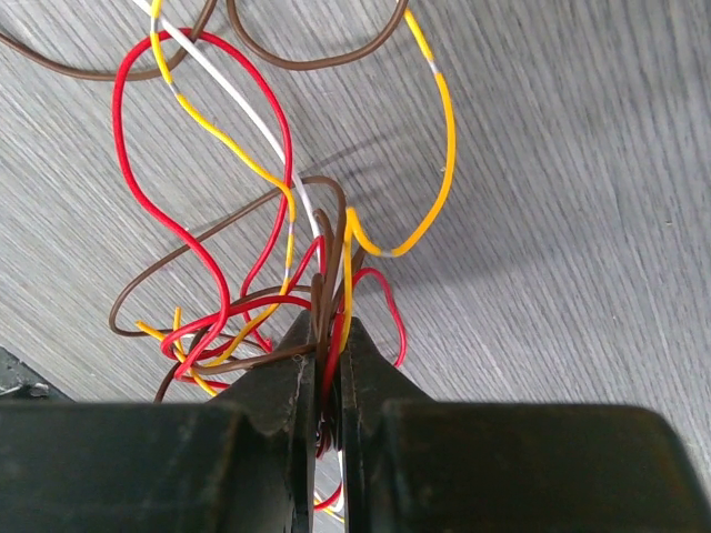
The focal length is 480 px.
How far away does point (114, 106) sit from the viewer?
126 millimetres

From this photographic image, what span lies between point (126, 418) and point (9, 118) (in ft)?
0.490

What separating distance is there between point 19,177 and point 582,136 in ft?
0.559

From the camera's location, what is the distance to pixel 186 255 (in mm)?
164

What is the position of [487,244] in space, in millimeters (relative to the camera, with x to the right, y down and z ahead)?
(39, -6, 144)

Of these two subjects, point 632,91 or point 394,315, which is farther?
point 394,315

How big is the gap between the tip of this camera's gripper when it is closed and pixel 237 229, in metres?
0.042

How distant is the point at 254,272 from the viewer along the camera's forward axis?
0.520 ft

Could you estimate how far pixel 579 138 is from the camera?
0.396 feet

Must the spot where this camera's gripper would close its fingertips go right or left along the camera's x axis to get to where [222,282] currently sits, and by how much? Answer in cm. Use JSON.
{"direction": "left", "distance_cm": 2.8}

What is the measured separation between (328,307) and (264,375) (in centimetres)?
2.9

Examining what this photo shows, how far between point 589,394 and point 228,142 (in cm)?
15.3

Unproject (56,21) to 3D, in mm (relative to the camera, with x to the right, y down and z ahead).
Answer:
(-77, -63, 120)

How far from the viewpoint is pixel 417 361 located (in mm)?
181

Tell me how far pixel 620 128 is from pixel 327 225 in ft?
0.251

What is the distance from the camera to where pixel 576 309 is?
0.155 m

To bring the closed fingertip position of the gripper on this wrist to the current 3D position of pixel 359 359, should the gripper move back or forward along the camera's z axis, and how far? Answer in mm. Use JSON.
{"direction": "back", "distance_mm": 48}

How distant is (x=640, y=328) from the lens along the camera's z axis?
15.6 centimetres

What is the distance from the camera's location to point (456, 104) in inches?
4.71

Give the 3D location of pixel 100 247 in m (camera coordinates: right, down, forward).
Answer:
(-0.091, -0.007, 0.168)

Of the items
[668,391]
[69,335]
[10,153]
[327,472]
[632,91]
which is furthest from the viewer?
[327,472]

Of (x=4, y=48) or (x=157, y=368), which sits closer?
(x=4, y=48)

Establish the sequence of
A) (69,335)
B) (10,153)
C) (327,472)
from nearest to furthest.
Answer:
(10,153)
(69,335)
(327,472)

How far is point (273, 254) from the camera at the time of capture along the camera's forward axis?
0.159 meters

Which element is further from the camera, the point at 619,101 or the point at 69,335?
the point at 69,335

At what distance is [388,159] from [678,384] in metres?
0.131

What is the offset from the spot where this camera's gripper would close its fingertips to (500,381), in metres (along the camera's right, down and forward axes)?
(0.062, 0.026, 0.032)
